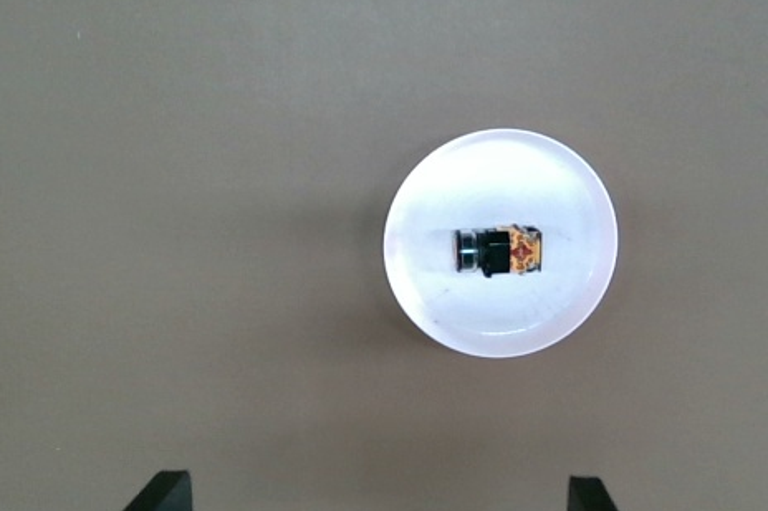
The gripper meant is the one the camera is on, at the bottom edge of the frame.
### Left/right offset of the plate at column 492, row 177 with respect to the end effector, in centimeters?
right: 6.6 cm

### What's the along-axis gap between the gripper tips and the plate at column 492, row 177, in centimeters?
roughly 35.8 cm

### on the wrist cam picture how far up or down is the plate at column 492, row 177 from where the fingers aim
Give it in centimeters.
up: 8.3 cm

